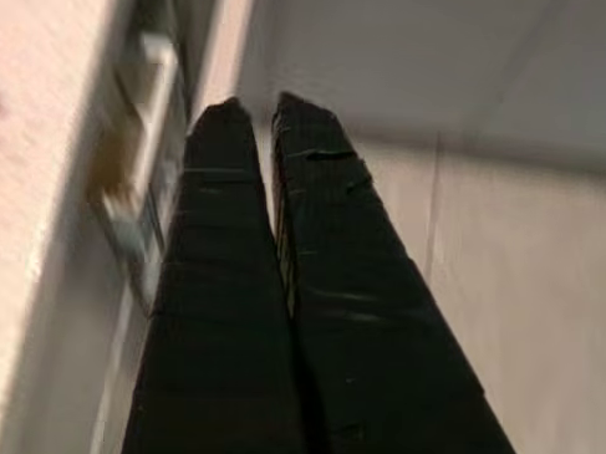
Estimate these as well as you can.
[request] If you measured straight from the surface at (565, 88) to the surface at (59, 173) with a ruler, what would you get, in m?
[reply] It comes to 0.783 metres.
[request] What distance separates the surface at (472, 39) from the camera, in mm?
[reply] Its depth is about 950 millimetres.
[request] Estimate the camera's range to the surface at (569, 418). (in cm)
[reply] Roughly 121.7 centimetres from the viewpoint.
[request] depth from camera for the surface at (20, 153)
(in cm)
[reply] 39.3 centimetres from the camera.
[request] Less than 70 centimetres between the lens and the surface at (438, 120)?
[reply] No.
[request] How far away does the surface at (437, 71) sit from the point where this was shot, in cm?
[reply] I'd say 102.4 centimetres.
